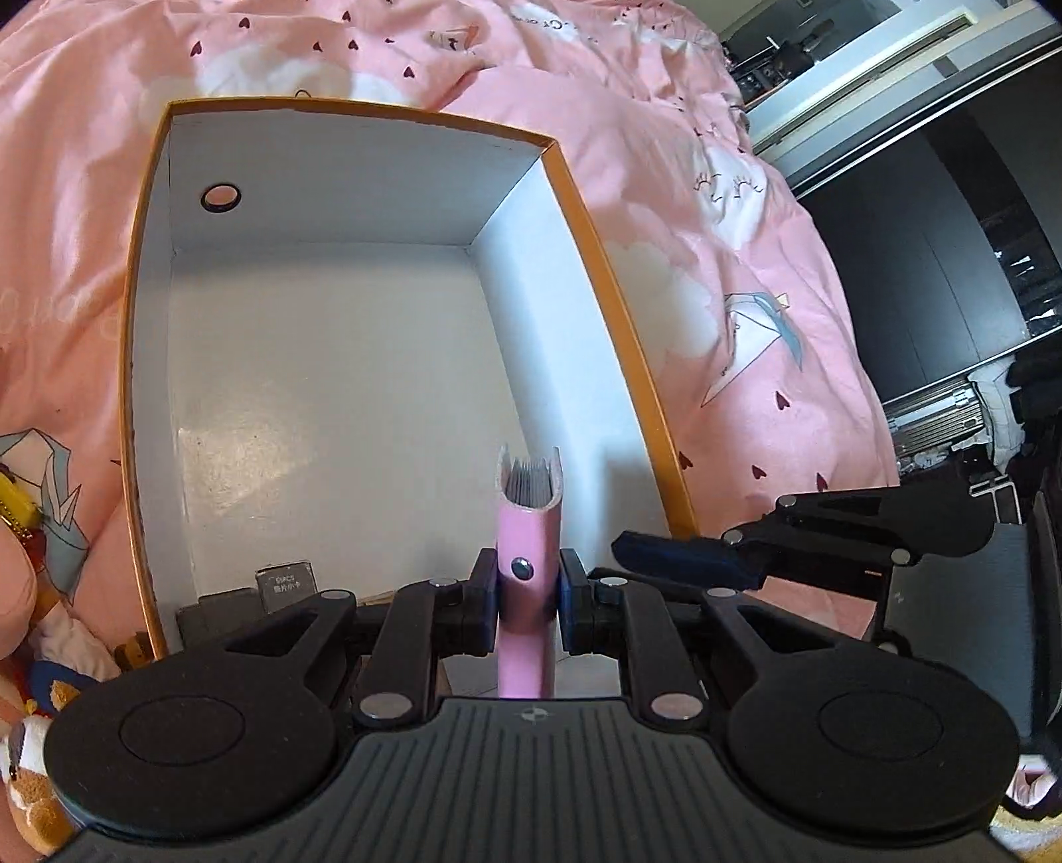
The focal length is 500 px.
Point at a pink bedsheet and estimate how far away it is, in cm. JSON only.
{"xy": [730, 232], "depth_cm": 56.0}
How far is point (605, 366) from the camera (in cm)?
25.4
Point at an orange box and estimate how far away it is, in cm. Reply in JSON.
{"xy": [372, 110], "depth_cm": 19.4}
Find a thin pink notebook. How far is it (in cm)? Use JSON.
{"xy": [527, 531], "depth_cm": 11.7}
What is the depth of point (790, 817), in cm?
3.9
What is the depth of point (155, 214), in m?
0.151
